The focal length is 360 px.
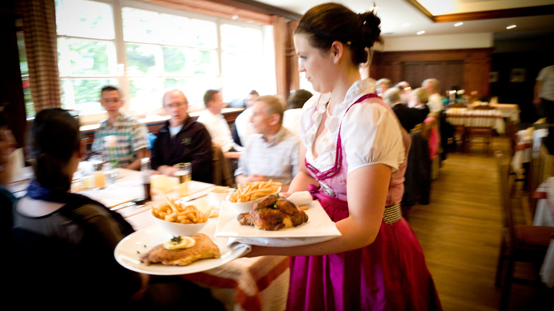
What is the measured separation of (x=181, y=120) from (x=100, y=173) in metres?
1.05

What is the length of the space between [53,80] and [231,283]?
3.20 m

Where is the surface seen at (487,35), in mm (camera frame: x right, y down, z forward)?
(6110, -3489, 10516)

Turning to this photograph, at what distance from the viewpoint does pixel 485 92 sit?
10.8 m

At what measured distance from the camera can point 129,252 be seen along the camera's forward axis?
94 cm

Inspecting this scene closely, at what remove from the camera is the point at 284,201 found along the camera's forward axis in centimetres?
86

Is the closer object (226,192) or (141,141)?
(226,192)

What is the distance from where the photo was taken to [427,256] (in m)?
2.97

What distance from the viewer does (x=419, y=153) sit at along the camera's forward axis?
384cm

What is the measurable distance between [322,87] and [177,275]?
39.4 inches

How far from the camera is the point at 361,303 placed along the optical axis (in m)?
0.98

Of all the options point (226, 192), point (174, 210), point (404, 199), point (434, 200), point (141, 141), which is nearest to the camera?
point (174, 210)

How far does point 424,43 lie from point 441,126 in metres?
6.02

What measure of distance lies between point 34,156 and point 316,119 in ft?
2.95

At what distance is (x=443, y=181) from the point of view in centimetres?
529

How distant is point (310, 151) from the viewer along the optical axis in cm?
104

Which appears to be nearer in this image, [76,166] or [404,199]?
[76,166]

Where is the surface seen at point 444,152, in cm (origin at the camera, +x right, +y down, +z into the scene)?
(280, -5, 605)

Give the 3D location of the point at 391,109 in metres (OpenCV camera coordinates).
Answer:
(0.27, -0.11, 0.84)

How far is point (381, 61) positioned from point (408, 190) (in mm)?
9354

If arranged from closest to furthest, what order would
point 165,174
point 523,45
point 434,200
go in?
point 165,174 → point 434,200 → point 523,45

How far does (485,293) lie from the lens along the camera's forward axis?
2.45 meters

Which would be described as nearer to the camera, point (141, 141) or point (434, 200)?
point (141, 141)
